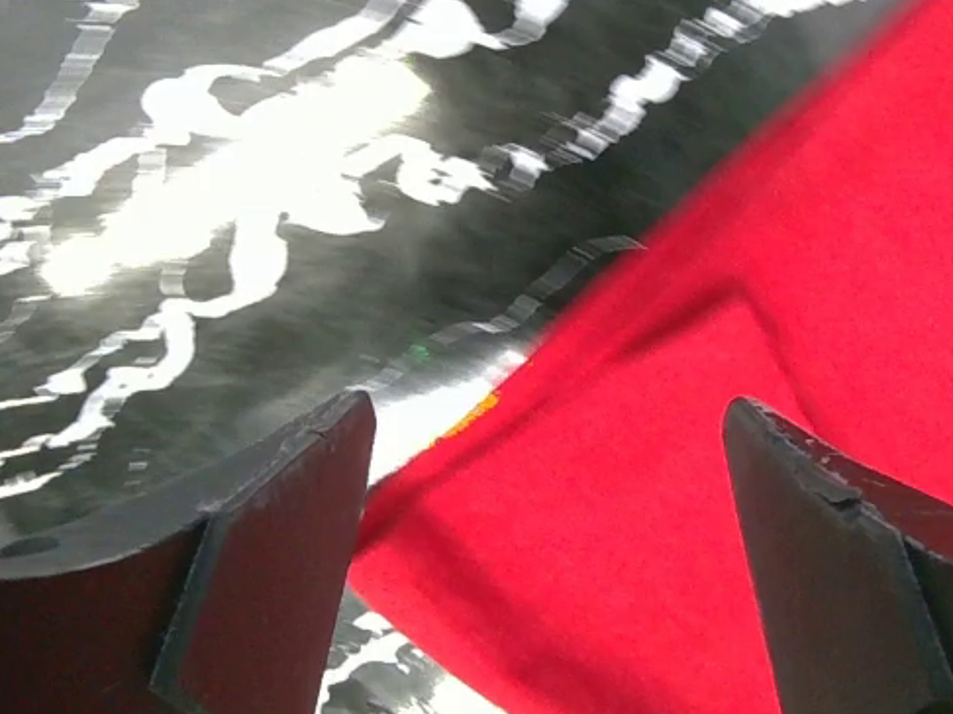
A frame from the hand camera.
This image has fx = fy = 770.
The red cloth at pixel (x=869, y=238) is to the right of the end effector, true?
Yep.
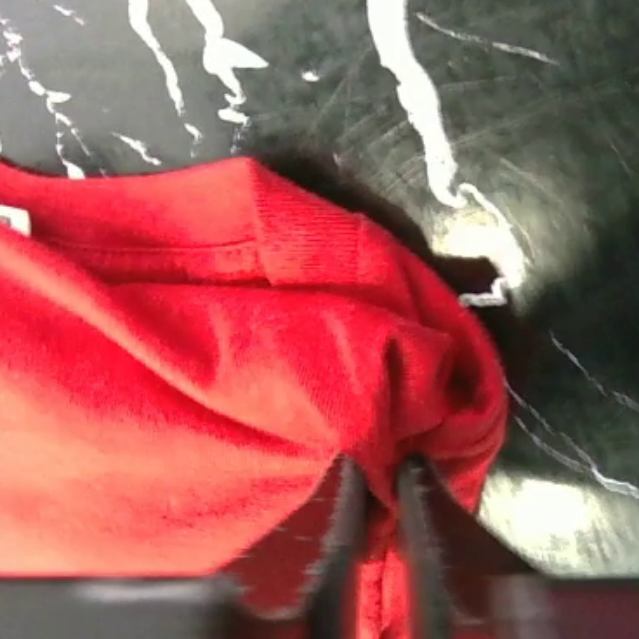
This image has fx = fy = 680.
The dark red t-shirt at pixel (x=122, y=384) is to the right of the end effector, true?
Nope.
